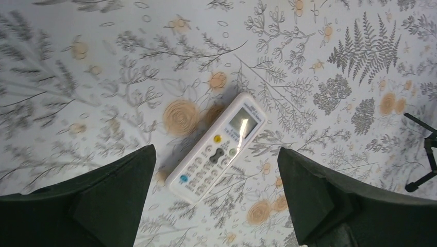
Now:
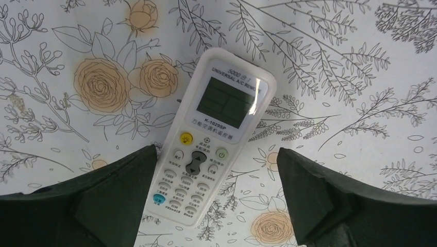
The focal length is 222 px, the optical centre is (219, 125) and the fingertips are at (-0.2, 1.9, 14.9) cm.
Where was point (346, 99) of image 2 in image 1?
[300, 134]
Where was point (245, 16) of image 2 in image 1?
[266, 89]
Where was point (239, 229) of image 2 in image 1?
[240, 216]
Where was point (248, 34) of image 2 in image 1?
[265, 98]
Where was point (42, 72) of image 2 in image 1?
[143, 105]
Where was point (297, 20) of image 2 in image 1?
[286, 94]
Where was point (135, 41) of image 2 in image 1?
[210, 94]
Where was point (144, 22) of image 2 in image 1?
[217, 84]
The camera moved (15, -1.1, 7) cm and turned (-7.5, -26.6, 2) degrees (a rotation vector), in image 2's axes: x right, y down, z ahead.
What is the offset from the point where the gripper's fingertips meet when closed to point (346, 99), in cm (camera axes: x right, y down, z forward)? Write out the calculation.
In image 1: (300, 134)
Lens distortion: small
With the camera's turn undone = (300, 134) rotated by (7.5, 26.6, -2) degrees = (455, 96)
Disparity in x = 455 − 346 = 109 px
Pixels from centre = 455 − 219 = 236 px
Depth = (focal length × move right − pixels from centre × move ahead) / disparity = (222 × 15 − 236 × 7) / 109 = (3330 − 1652) / 109 = 1678 / 109 = 15.4 cm
Right of the camera = (x − centre x) × depth / focal length = (346 − 219) × 15.4 / 222 = 8.8 cm
Down from the camera = (y − centre y) × depth / focal length = (99 − 125) × 15.4 / 222 = -1.8 cm
Offset = (right, down, depth) − fingertips = (8.8, -1.8, 15.4) − (-0.2, 1.9, 14.9) = (9.0, -3.7, 0.5) cm
Between the fingers? no
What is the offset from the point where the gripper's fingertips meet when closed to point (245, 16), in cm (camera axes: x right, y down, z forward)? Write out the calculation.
In image 1: (266, 89)
Lens distortion: small
With the camera's turn undone = (266, 89) rotated by (7.5, 26.6, -2) degrees = (398, 40)
Disparity in x = 398 − 245 = 153 px
Pixels from centre = 398 − 219 = 179 px
Depth = (focal length × move right − pixels from centre × move ahead) / disparity = (222 × 15 − 179 × 7) / 153 = (3330 − 1253) / 153 = 2077 / 153 = 13.6 cm
Right of the camera = (x − centre x) × depth / focal length = (245 − 219) × 13.6 / 222 = 1.6 cm
Down from the camera = (y − centre y) × depth / focal length = (16 − 125) × 13.6 / 222 = -6.7 cm
Offset = (right, down, depth) − fingertips = (1.6, -6.7, 13.6) − (-0.2, 1.9, 14.9) = (1.8, -8.6, -1.3) cm
Between the fingers? no
